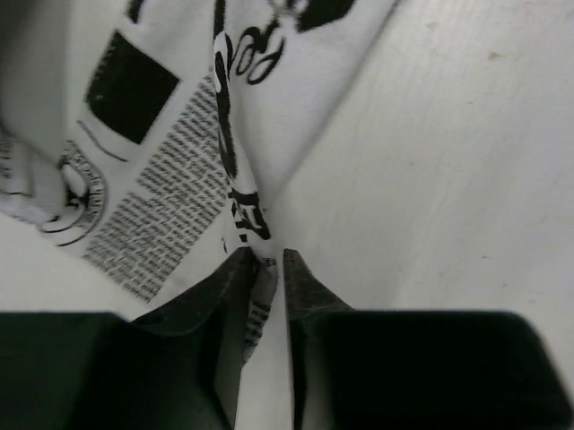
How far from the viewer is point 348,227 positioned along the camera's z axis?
0.155m

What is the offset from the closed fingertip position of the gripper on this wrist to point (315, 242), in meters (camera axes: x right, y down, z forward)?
(0.021, -0.006, 0.008)

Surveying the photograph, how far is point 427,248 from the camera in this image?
156 mm

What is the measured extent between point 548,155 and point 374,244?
76 mm

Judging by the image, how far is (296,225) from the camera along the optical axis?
0.155m

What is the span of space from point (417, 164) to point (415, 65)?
0.037m

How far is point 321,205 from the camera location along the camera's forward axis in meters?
0.151

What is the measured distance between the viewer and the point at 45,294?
184mm

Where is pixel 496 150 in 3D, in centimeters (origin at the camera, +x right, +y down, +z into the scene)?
(8.6, -2.7, 13.9)

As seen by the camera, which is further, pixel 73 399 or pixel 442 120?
pixel 442 120

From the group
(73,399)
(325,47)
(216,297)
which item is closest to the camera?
(73,399)

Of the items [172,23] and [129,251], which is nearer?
[172,23]

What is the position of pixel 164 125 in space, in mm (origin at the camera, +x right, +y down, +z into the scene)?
(-47, -38, 143)

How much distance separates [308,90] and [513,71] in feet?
0.248

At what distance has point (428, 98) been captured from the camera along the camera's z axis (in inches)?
5.23

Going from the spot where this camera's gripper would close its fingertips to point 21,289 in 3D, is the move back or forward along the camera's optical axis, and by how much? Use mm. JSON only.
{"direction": "forward", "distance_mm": 35}

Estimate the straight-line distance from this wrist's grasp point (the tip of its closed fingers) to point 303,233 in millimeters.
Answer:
20

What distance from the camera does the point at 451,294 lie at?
0.165 meters

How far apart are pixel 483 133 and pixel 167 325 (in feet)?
0.439

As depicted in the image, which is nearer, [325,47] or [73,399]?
[73,399]

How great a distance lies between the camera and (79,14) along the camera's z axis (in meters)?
0.132

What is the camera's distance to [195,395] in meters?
0.061

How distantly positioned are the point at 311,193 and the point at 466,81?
72 mm

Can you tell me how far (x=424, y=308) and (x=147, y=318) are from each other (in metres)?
0.135

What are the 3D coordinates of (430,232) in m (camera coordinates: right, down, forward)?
(0.066, 0.006, 0.153)

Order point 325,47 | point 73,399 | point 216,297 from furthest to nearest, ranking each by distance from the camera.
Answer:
point 325,47, point 216,297, point 73,399

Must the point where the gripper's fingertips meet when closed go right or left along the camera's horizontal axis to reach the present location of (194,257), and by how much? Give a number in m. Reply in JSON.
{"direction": "left", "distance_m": 0.035}
